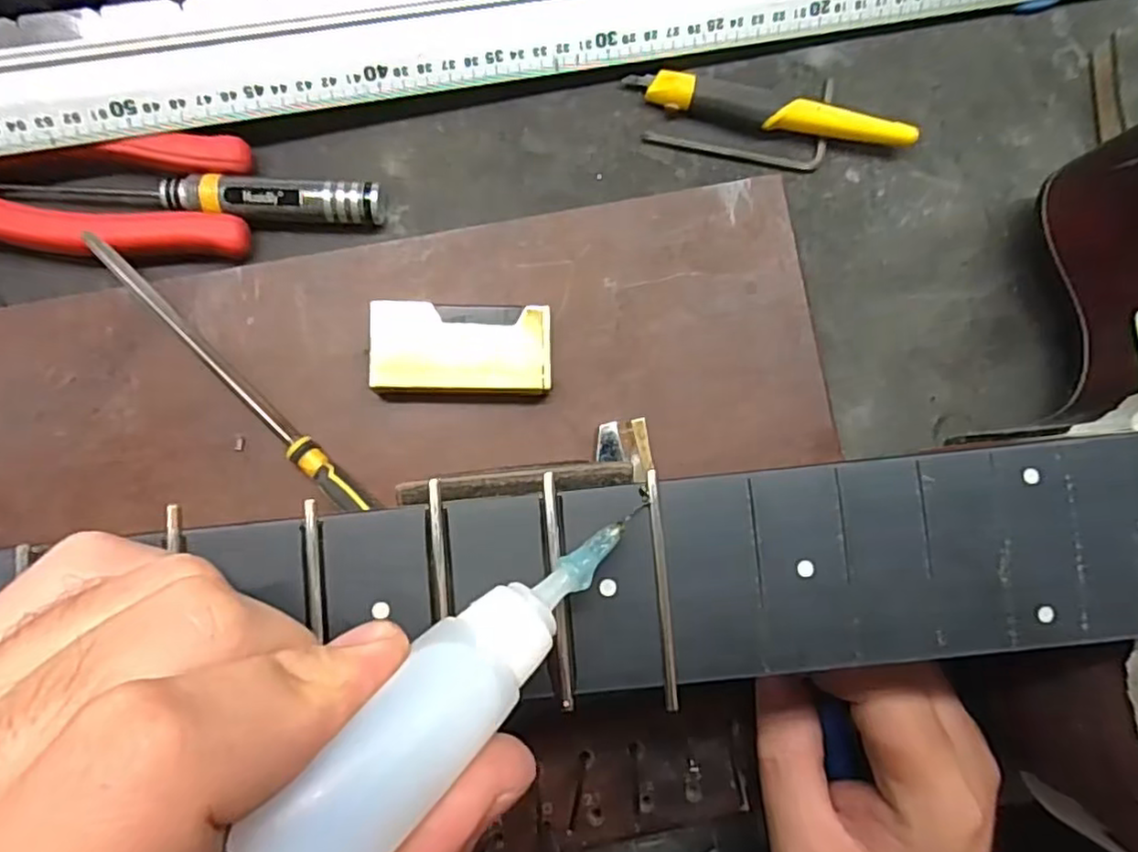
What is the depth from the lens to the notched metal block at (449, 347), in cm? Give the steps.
Opposite edges: (369, 346), (551, 349)
Physical size across the view ~ 7.1 cm
Size in pixels = sqrt((551 - 369)**2 + (349 - 346)**2) = 182 px
Focal length ~ 660 px
Depth = focal length * physical size / size in pixels = 660 * 7.1 / 182 = 25.7 cm
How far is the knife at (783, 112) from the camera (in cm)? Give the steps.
Opposite edges: (646, 86), (916, 142)
Physical size across the view ~ 12.5 cm
Size in pixels = sqrt((916 - 646)**2 + (142 - 86)**2) = 276 px
Depth = focal length * physical size / size in pixels = 660 * 12.5 / 276 = 29.9 cm
